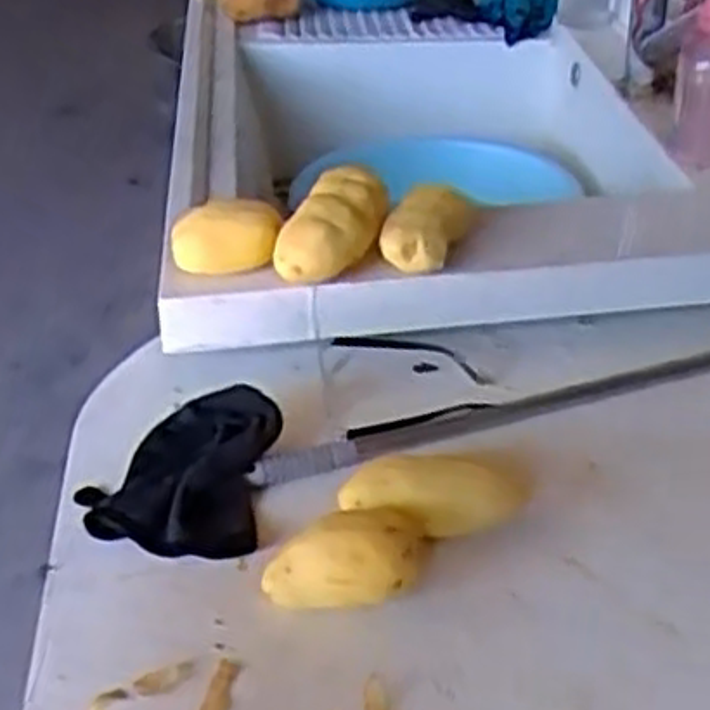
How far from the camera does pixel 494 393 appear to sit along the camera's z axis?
0.873 m

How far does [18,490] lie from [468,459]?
1433mm

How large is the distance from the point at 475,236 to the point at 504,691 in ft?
1.388

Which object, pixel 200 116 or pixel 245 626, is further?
pixel 200 116

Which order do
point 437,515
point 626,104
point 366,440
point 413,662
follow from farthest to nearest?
point 626,104, point 366,440, point 437,515, point 413,662

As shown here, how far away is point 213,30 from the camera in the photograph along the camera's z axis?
1505mm

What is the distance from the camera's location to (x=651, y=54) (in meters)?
1.164

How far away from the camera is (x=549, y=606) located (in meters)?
0.683

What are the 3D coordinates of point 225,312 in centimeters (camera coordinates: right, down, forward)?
(-10.3, -3.4, 89.5)

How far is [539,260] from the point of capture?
0.891 metres

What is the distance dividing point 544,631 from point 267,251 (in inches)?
14.92

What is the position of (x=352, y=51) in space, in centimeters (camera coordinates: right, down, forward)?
(-0.2, -41.1, 149.6)

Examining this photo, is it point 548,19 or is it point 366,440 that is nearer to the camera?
point 366,440

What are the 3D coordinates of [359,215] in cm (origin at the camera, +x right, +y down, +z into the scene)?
(0.4, -11.0, 87.1)

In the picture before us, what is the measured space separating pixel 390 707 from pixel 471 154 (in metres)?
0.885

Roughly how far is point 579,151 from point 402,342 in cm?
60.6

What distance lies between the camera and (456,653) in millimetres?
660

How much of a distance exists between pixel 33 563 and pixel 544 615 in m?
1.298

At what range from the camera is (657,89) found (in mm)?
1210

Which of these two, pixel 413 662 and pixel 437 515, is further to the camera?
pixel 437 515

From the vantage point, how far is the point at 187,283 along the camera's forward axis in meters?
0.887

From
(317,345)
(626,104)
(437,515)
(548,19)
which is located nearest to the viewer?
(437,515)

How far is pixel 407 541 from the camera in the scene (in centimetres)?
69.0
